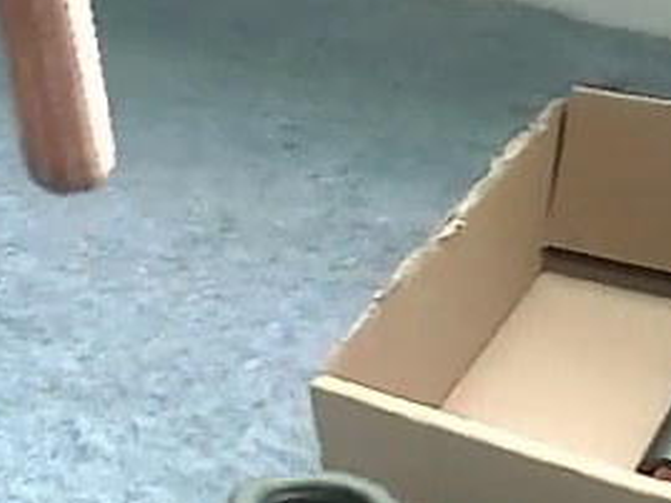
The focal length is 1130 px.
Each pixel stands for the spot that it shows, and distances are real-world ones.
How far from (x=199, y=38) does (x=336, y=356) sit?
13.14 inches

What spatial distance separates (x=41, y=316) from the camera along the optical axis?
37.2 cm

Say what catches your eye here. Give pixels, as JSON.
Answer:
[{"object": "copper bolt", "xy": [41, 38]}]

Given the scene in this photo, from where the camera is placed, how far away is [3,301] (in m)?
0.382

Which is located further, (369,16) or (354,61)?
(369,16)

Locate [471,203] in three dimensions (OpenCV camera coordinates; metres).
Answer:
(0.037, -0.013, 0.305)

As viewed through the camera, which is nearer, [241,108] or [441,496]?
[441,496]

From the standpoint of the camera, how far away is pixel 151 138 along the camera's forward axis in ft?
1.548

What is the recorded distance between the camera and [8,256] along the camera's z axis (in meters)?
0.406

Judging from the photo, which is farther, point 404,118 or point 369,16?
point 369,16

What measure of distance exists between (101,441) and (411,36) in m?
0.281

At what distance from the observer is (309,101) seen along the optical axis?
48.5 centimetres

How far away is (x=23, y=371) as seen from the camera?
0.348 m

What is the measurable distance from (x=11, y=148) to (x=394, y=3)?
200 mm

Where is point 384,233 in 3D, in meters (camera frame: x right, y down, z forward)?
(0.017, -0.006, 0.391)

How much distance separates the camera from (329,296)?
1.193 ft

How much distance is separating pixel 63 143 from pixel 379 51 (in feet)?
1.340

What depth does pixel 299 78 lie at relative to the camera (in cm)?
50.6
